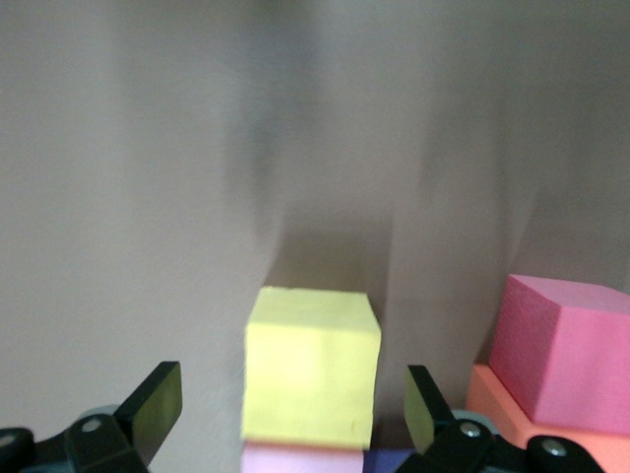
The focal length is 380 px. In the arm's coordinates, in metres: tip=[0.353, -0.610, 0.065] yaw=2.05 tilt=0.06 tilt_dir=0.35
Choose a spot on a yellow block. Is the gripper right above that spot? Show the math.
Yellow block: pixel (311, 340)
Going straight down, the gripper lands at: (295, 371)
Error right in the image ~ 0.008 m
Error up in the image ~ 0.015 m
Image right, in the arm's axes = (cos(yaw), sin(yaw)) = (cos(2.05), sin(2.05)) = (-0.461, 0.887)
Image up, in the arm's axes = (-sin(yaw), cos(yaw)) = (-0.887, -0.461)
Move = error right * image right + error up * image up = 0.008 * (-0.461, 0.887) + 0.015 * (-0.887, -0.461) = (-0.017, 0.000) m
Goal = tip + move = (0.353, -0.610) + (-0.017, 0.000) = (0.336, -0.610) m
Length of the move = sqrt((-0.017)**2 + 0.000**2) = 0.017 m
Lined up (within 0.02 m)? 0.017 < 0.02, so yes
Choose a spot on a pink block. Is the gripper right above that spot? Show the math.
Pink block: pixel (261, 457)
Going straight down, the gripper lands at: (295, 371)
Error right in the image ~ -0.019 m
Error up in the image ~ -0.047 m
Image right, in the arm's axes = (cos(yaw), sin(yaw)) = (cos(2.05), sin(2.05)) = (-0.461, 0.887)
Image up, in the arm's axes = (-sin(yaw), cos(yaw)) = (-0.887, -0.461)
Move = error right * image right + error up * image up = -0.019 * (-0.461, 0.887) + (-0.047) * (-0.887, -0.461) = (0.050, 0.005) m
Goal = tip + move = (0.353, -0.610) + (0.050, 0.005) = (0.403, -0.605) m
Length of the move = sqrt(0.050**2 + 0.005**2) = 0.050 m
Lined up (within 0.02 m)? 0.050 >= 0.02, so no
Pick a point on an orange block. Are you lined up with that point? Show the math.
Orange block: pixel (488, 399)
Going straight down, the gripper lands at: (295, 371)
Error right in the image ~ 0.106 m
Error up in the image ~ -0.037 m
Image right, in the arm's axes = (cos(yaw), sin(yaw)) = (cos(2.05), sin(2.05)) = (-0.461, 0.887)
Image up, in the arm's axes = (-sin(yaw), cos(yaw)) = (-0.887, -0.461)
Move = error right * image right + error up * image up = 0.106 * (-0.461, 0.887) + (-0.037) * (-0.887, -0.461) = (-0.016, 0.111) m
Goal = tip + move = (0.353, -0.610) + (-0.016, 0.111) = (0.337, -0.499) m
Length of the move = sqrt((-0.016)**2 + 0.111**2) = 0.112 m
Lined up (within 0.02 m)? 0.112 >= 0.02, so no
